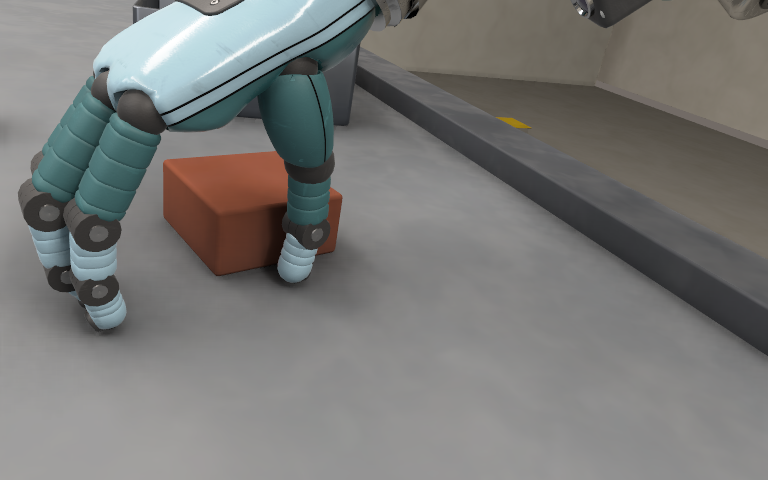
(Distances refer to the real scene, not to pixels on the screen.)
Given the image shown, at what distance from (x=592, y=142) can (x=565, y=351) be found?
4328mm

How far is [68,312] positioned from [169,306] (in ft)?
0.109

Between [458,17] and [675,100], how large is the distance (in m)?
2.640

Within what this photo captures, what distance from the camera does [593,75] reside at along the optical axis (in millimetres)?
6661

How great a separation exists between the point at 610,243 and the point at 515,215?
0.057 metres

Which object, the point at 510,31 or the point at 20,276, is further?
the point at 510,31

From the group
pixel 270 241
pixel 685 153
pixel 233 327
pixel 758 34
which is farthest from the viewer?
pixel 758 34

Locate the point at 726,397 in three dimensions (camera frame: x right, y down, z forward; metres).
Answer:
(0.131, 0.060, 0.222)

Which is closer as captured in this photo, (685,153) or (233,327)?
(233,327)

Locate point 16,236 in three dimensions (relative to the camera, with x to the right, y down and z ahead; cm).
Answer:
(-15.2, -0.1, 24.0)

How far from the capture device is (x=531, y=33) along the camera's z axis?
602.9 cm

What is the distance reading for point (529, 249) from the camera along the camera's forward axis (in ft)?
1.029

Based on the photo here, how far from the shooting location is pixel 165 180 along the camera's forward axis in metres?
0.264

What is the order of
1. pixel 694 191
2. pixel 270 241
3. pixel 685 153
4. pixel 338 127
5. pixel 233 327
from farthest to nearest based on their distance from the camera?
pixel 685 153 > pixel 694 191 > pixel 338 127 > pixel 270 241 > pixel 233 327

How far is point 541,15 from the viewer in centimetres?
597.8

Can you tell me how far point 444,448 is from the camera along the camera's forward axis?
0.175 metres

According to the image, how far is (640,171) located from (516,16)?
9.197ft

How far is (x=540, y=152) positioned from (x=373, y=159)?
0.121 m

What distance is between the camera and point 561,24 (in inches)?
241.64

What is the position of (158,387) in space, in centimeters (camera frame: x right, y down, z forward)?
(-6.9, 4.5, 17.8)

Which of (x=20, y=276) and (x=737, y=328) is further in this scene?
(x=737, y=328)

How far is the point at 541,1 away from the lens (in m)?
5.899

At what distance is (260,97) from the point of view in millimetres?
189
